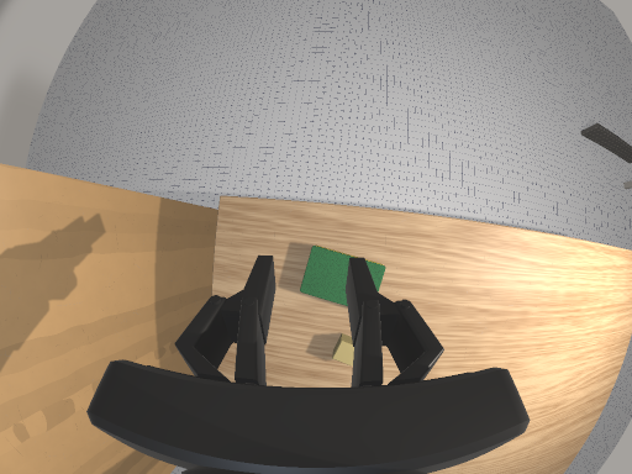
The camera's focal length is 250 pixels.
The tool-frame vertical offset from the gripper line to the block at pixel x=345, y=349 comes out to twenty-two centimetres down.
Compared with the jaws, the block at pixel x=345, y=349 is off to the right.
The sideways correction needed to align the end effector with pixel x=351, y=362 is five centimetres right.
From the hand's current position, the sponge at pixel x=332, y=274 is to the right.
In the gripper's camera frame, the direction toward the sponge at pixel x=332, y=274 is down.
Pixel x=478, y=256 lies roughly thirty-two centimetres from the fingertips.
